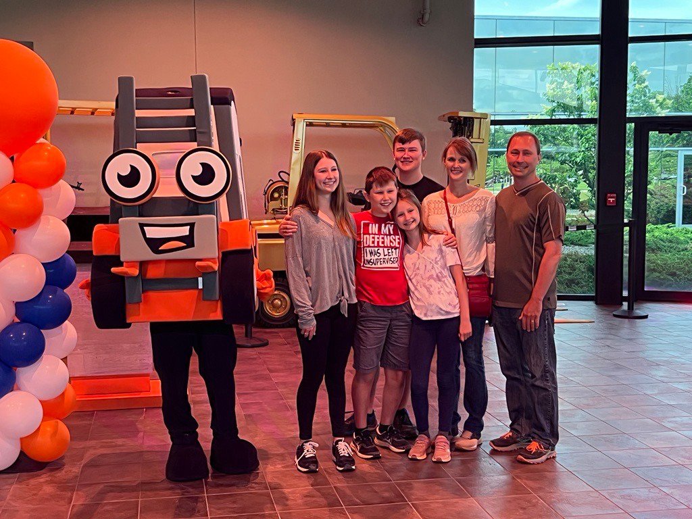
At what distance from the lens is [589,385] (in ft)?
15.6

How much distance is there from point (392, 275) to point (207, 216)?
912 mm

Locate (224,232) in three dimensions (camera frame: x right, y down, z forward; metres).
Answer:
(-0.48, -0.10, 2.94)

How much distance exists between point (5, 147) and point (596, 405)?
332 centimetres

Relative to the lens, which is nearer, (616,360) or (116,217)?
(116,217)

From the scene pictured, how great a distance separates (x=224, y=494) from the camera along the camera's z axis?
118 inches

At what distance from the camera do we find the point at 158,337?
10.0 feet

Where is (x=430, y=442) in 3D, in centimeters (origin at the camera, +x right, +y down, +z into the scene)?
(40, 86, 350)

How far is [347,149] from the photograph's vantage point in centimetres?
767

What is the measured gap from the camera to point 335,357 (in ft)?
10.6

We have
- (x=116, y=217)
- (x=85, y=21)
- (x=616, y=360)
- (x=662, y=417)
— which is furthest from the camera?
(x=85, y=21)

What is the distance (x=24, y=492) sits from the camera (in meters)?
3.03

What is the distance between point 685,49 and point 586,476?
21.5 ft

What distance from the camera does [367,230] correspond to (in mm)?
3326

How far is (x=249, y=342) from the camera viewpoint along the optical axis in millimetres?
6109

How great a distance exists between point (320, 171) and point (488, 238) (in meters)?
0.84

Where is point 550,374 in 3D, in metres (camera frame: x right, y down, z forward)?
(0.91, 0.51, 3.33)

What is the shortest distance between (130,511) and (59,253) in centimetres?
114

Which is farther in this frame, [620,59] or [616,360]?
[620,59]

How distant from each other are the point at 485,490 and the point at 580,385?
1948 millimetres

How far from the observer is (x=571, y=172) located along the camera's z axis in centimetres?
839

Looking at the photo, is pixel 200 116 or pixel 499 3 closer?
pixel 200 116

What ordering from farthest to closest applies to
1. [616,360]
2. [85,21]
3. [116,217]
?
[85,21] > [616,360] > [116,217]
